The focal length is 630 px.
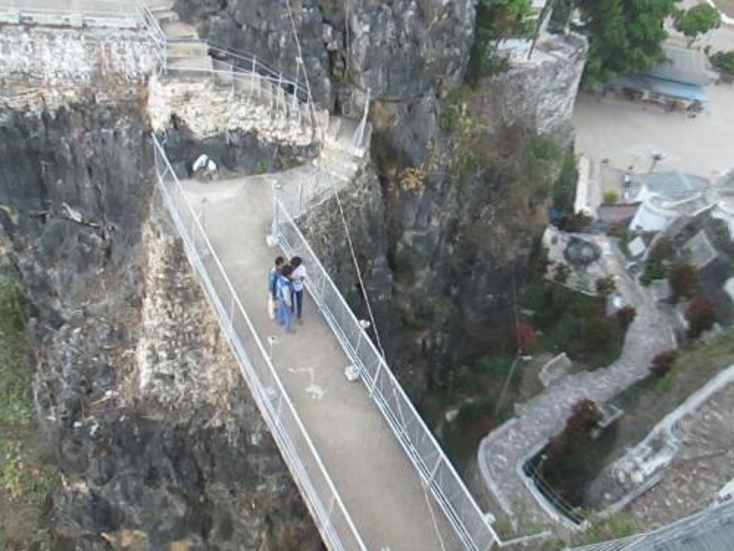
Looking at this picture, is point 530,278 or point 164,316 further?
point 530,278

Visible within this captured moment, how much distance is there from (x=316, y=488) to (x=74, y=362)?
30.6ft

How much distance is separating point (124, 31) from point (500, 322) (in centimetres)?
1444

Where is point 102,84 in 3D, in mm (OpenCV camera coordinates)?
(-6572, -4742, 15935)

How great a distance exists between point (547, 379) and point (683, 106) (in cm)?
2838

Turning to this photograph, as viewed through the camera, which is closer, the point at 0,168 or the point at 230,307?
the point at 230,307

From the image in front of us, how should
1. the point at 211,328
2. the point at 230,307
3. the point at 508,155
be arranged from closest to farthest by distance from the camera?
the point at 230,307 < the point at 211,328 < the point at 508,155

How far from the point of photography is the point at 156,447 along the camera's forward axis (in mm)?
15908

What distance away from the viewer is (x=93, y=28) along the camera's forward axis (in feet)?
51.7

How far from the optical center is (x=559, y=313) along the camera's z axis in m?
22.3

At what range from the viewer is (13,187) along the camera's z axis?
55.5 feet

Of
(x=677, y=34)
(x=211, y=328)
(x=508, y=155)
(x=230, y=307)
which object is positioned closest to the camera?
(x=230, y=307)

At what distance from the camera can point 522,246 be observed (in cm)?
2117

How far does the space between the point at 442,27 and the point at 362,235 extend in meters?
5.97

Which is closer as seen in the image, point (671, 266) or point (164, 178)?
point (164, 178)

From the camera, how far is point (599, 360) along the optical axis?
20.0m

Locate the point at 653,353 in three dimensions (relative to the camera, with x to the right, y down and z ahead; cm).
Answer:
(935, 254, 2050)

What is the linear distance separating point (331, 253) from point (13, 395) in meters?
11.6

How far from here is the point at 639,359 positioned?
20.4 meters

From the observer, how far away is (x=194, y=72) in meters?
15.7

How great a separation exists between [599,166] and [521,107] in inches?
528

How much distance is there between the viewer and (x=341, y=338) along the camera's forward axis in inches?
469

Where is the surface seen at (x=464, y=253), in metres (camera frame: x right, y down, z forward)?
(3.12, -0.70, 20.33)
